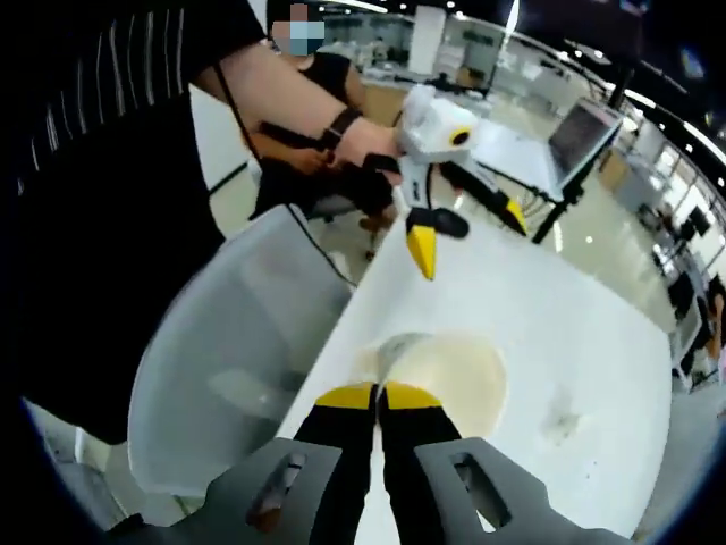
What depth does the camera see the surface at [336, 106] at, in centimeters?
24.5
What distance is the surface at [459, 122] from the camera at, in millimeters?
183
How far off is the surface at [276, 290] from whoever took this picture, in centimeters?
29.8
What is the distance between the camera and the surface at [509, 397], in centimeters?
30.8
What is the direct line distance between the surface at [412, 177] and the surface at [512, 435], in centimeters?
39.6
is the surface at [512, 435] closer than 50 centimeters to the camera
Yes
